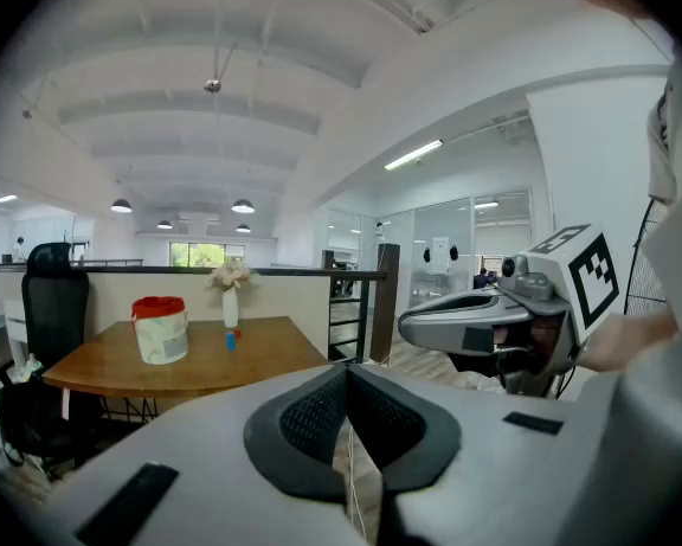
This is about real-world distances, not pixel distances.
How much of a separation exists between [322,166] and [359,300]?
7.755 ft

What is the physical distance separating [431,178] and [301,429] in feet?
12.077

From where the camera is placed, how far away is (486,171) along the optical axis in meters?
2.023

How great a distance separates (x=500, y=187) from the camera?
1.894 metres

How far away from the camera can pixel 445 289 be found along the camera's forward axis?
2823mm

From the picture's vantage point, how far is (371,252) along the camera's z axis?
4.381m

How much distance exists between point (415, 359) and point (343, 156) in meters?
2.664

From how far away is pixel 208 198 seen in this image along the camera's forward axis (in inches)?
178.93

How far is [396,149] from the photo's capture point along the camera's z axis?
140.3cm

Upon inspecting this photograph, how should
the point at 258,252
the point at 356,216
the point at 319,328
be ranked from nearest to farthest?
the point at 319,328 < the point at 356,216 < the point at 258,252

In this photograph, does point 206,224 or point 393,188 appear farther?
point 206,224

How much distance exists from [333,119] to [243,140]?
1928 millimetres

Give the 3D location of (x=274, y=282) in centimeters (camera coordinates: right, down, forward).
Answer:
(-39.1, 5.5, 101.0)

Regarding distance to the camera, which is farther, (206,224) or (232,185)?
(206,224)

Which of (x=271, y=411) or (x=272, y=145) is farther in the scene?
(x=272, y=145)

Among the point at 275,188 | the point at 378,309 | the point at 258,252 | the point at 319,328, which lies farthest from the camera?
the point at 258,252

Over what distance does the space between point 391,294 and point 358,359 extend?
67.7 centimetres

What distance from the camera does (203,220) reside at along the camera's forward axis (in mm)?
4993

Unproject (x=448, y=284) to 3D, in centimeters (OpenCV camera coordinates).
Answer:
(184.5, 19.9, 279.3)

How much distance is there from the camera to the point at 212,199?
4.625 meters

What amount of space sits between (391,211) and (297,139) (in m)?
2.478

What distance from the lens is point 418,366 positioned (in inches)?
67.09

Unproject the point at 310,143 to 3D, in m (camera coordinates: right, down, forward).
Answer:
(-0.613, -2.588, 3.120)
